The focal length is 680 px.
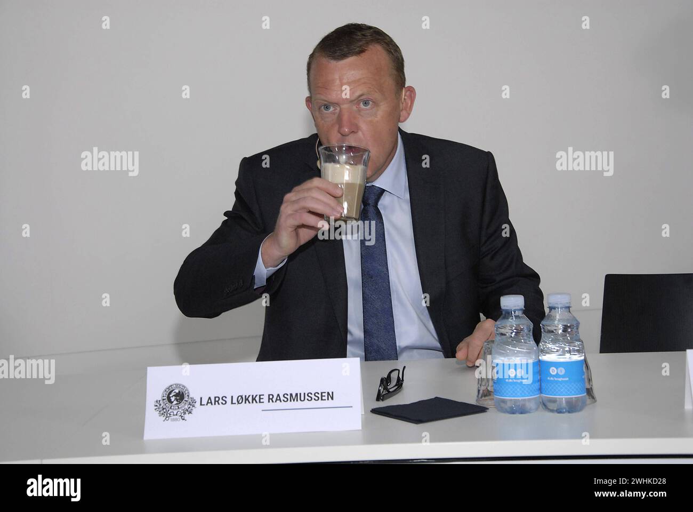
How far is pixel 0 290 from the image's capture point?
296 centimetres

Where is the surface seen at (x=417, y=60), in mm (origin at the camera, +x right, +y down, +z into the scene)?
(352, -974, 3391)

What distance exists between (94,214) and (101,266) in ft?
0.79

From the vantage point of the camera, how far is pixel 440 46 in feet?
11.2

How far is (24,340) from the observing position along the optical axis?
300cm

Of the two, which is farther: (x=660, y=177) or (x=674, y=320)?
(x=660, y=177)

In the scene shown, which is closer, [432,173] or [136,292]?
[432,173]

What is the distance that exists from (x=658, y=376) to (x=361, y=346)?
2.78 ft

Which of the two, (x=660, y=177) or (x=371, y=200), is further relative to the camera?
(x=660, y=177)

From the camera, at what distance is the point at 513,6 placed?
137 inches

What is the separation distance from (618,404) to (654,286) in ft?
3.47

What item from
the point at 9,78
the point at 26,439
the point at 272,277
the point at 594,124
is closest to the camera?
the point at 26,439

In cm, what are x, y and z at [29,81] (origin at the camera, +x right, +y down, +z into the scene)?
(-138, -76, 297)

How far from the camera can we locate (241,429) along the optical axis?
123cm

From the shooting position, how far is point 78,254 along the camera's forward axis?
120 inches

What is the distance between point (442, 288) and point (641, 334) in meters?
0.72

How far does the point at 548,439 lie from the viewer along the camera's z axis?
1.12m

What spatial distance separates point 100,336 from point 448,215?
178 cm

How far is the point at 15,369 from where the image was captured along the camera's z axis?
2982 mm

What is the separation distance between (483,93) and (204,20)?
4.64 feet

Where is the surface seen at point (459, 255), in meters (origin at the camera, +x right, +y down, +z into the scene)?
(0.36, 0.00, 2.19)

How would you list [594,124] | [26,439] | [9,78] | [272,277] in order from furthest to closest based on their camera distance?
1. [594,124]
2. [9,78]
3. [272,277]
4. [26,439]

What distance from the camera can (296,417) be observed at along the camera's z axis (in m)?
1.23
